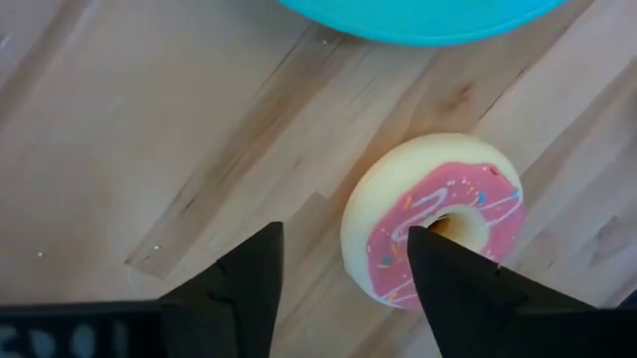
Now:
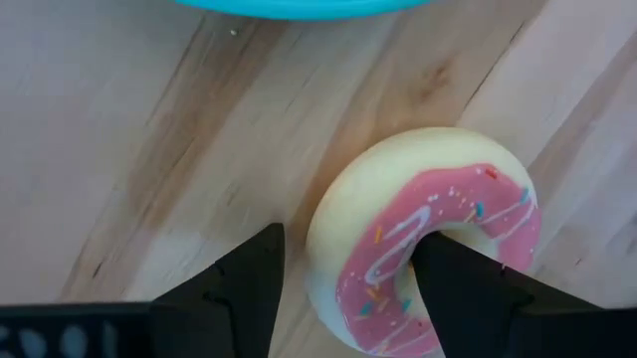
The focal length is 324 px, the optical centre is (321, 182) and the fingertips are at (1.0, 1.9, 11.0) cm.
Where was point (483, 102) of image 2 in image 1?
[493, 118]
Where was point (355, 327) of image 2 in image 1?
[376, 274]
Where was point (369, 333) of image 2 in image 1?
[385, 281]
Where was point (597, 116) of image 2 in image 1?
[580, 142]
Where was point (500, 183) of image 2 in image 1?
[498, 180]
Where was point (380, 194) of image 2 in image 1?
[410, 175]
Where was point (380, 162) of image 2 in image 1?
[411, 153]
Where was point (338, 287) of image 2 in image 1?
[370, 239]
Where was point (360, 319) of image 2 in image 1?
[382, 267]
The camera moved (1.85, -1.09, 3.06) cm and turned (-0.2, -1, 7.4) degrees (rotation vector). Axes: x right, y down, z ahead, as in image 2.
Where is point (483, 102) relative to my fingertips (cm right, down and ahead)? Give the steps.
In image 1: (493, 118)
Lens distortion: small
Without the rotation = (493, 118) rotated by (0.2, 1, -7.4) degrees = (491, 94)
Shift in x = 491 − 483 = 8 px, too small to triangulate
Depth ≈ 11.1 cm
Right of the camera = (x − centre x) × depth / focal length = (483 − 321) × 11.1 / 324 = 5.5 cm
Down from the camera = (y − centre y) × depth / focal length = (102 − 182) × 11.1 / 324 = -2.7 cm
From the fingertips = (right, down, depth) − fingertips = (5.5, -2.7, 11.1) − (1.0, 1.9, 11.0) = (4.5, -4.6, 0.1) cm
If I closed now, would that point be between the fingertips? no
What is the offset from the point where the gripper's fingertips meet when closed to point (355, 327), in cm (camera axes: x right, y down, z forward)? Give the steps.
In image 1: (376, 274)
Lens distortion: small
Without the rotation = (376, 274) rotated by (0.2, 1, -7.4) degrees = (393, 265)
Shift in y = 265 − 327 = -62 px
Pixels from centre = 265 − 182 = 83 px
Depth = (focal length × move down − pixels from centre × move ahead) / shift = (324 × (-1.09) − 83 × 3.06) / (-62) = (-353.16 − 253.98) / (-62) = -607.14 / (-62) = 9.8 cm
Right of the camera = (x − centre x) × depth / focal length = (355 − 321) × 9.8 / 324 = 1.0 cm
Down from the camera = (y − centre y) × depth / focal length = (327 − 182) × 9.8 / 324 = 4.4 cm
From the fingertips = (right, down, depth) − fingertips = (1.0, 4.4, 9.8) − (1.0, 1.9, 11.0) = (0.0, 2.5, -1.2) cm
If I closed now, would that point be between the fingertips? no
